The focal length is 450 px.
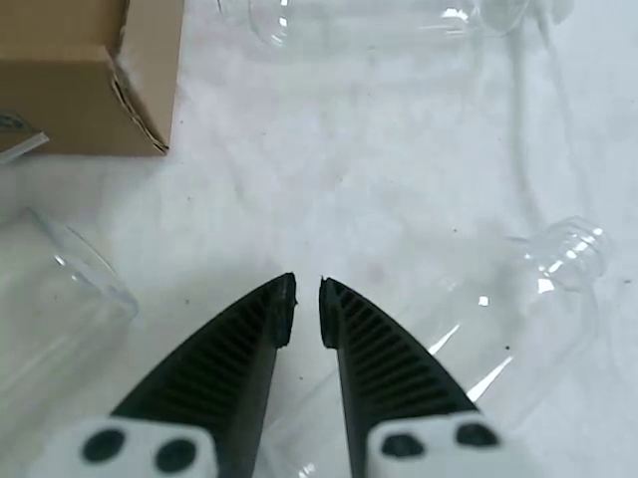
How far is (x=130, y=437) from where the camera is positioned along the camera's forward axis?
7.3 centimetres

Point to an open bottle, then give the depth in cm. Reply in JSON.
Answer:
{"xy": [564, 263], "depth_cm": 20.1}

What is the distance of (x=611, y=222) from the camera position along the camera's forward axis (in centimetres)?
21.0

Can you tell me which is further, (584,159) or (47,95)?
(584,159)

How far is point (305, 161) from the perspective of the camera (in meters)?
0.206

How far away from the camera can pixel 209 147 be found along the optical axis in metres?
0.203

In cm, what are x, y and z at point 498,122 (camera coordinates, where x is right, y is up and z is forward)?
(8.5, 5.8, 22.4)

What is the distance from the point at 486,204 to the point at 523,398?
0.085m

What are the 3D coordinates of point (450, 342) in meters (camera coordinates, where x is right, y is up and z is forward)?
(0.051, -0.043, 0.187)

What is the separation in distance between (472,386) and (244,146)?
0.466ft

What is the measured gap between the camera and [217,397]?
0.292 feet

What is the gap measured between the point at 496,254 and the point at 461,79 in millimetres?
93

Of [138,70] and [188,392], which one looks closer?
[188,392]

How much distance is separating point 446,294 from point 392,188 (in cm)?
5.3

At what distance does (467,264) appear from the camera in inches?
7.81

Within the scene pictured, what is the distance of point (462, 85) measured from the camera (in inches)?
9.00

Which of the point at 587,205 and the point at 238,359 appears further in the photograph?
the point at 587,205

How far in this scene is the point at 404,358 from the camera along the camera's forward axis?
102 mm
